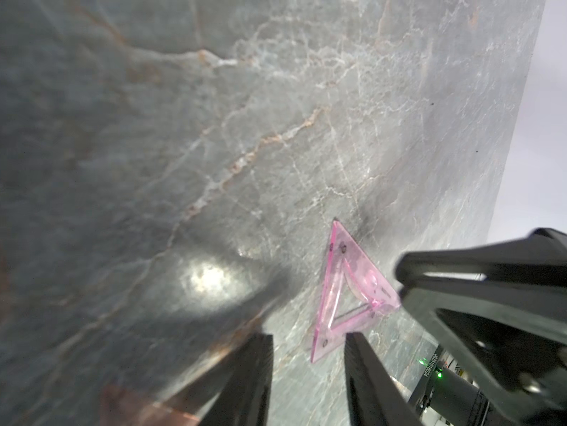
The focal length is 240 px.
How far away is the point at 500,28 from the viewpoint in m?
0.20

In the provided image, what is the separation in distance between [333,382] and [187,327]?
0.12m

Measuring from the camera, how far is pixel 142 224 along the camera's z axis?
62 mm

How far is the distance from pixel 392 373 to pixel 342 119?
245 mm

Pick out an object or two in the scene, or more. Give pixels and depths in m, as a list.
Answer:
- purplish triangular ruler [348,295]: 0.135 m

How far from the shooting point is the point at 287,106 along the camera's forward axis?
7.9 cm

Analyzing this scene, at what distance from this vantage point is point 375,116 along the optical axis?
0.360ft

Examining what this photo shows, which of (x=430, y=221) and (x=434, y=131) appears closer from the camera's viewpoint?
(x=434, y=131)

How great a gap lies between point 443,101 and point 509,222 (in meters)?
0.44

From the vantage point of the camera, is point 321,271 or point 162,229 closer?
point 162,229

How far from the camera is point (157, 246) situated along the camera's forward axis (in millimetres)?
65

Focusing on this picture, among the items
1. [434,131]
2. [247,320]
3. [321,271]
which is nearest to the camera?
[247,320]

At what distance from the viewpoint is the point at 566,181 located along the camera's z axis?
1.156ft

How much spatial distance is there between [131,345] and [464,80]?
0.799 feet

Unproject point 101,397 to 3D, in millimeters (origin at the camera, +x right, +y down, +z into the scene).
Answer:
(-46, 44, 66)

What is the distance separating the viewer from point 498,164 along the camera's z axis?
1.132 ft

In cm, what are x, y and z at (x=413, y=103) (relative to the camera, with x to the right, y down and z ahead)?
(7.5, -5.9, 13.0)

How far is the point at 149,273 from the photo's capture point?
0.07 metres
